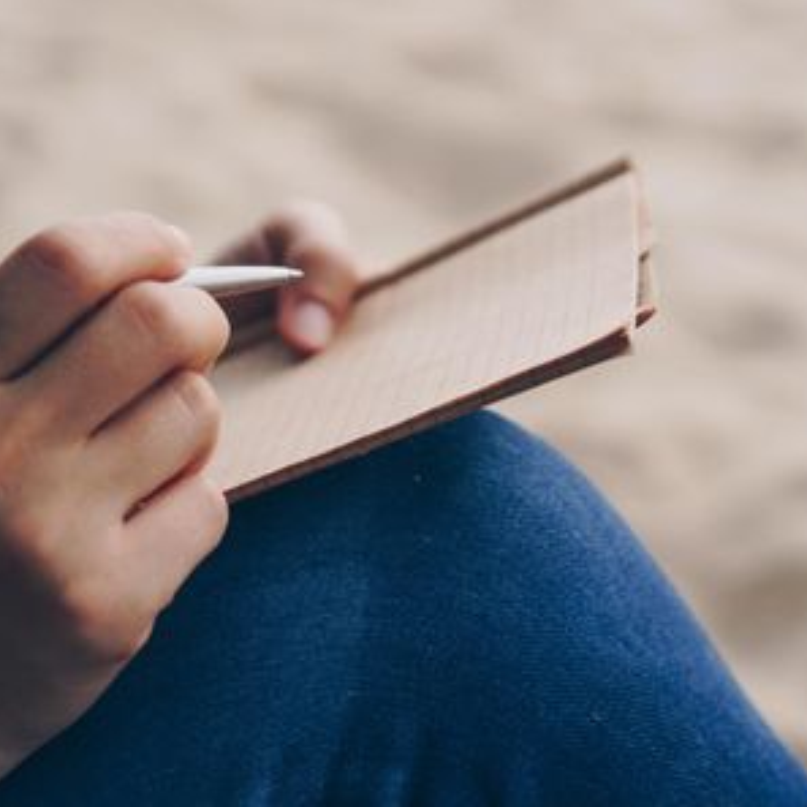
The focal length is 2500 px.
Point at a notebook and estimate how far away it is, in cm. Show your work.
Pixel: (444, 335)
Opposite edges: (210, 465), (645, 232)
Size in the image = √((645 - 210)² + (465 - 232)²) = 493 px
Actual size ≈ 12.5 cm
Depth = focal length · actual size / size in the image = 2500 · 12.5 / 493 = 63.4 cm
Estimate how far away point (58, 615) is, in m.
0.539
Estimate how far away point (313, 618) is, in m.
0.606
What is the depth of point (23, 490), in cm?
54.1
